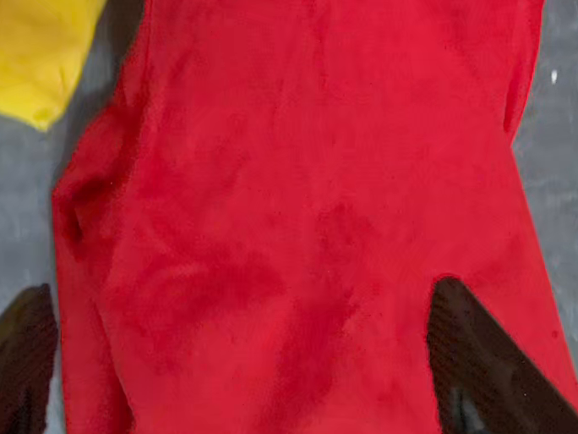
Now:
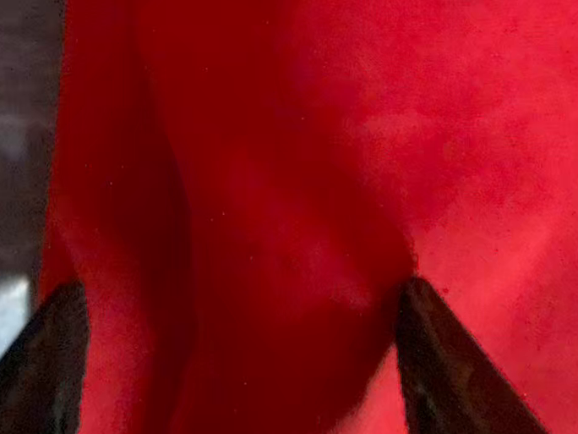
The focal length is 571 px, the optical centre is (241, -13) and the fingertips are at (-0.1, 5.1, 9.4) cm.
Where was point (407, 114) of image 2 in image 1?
[191, 263]
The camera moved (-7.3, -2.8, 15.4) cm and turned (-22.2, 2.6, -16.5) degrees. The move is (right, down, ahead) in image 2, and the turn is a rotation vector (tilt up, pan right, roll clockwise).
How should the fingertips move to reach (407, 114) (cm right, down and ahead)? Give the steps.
In image 1: (191, 263)
Lens distortion: small
Corrected for the turn = (191, 263) rotated by (22.2, -2.6, 16.5) degrees = (131, 0)
Parallax in x = 131 - 407 = -276 px
Pixels from centre = 131 - 241 = -110 px
Depth = (focal length × move right - pixels from centre × move ahead) / parallax = (571 × (-7.3) - (-110) × 15.4) / (-276) = (-4168.3 - (-1694)) / (-276) = -2474.3 / (-276) = 9.0 cm
Right of the camera = (x - centre x) × depth / focal length = (407 - 241) × 9.0 / 571 = 2.6 cm
Down from the camera = (y - centre y) × depth / focal length = (114 - (-13)) × 9.0 / 571 = 2.0 cm
From the fingertips = (right, down, depth) - fingertips = (2.6, 2.0, 9.0) - (-0.1, 5.1, 9.4) = (2.7, -3.1, -0.4) cm
Between the fingers? no
